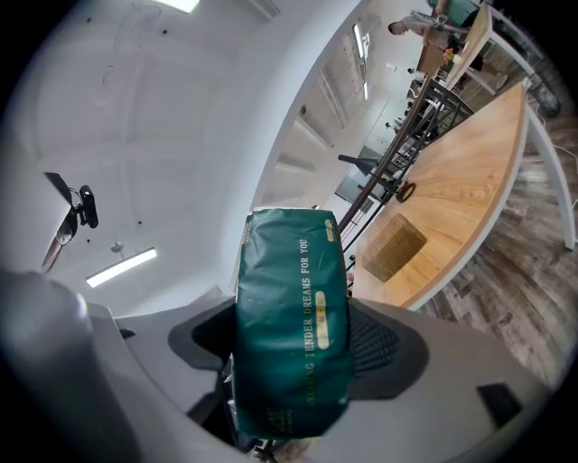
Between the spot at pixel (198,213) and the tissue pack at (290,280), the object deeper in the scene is the spot at pixel (198,213).
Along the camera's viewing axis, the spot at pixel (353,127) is 4.94 m out.
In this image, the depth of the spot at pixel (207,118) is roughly 1.83 m.
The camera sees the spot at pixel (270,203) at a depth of 5.19 m.
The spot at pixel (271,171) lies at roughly 1.82 m from the camera.
